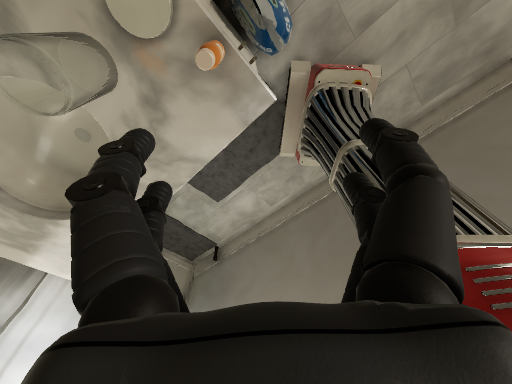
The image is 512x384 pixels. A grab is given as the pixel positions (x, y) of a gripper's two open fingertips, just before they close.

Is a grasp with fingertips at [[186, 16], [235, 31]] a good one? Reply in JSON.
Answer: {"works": false, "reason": "misses"}

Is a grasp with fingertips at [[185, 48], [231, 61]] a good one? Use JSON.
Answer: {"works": true}

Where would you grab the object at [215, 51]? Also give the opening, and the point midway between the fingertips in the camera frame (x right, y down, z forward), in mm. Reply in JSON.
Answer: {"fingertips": [[197, 37], [220, 72]], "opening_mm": 49, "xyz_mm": [-65, -189, 293]}

